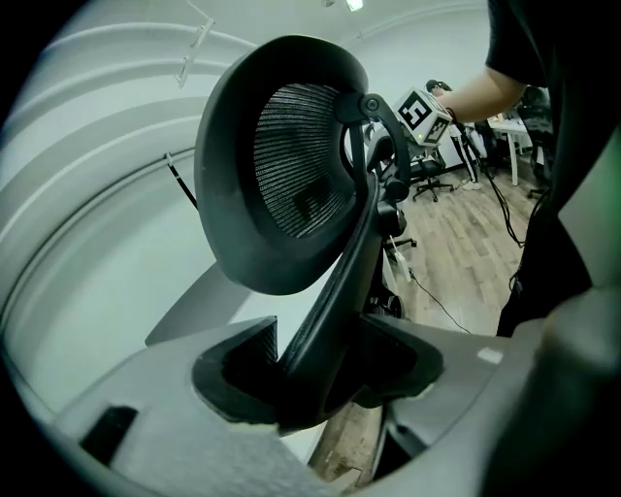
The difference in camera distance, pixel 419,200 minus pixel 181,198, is 113 cm.
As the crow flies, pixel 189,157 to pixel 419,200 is 269 cm.
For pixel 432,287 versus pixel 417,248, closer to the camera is pixel 432,287.
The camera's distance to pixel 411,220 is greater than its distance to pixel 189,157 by 87 cm.
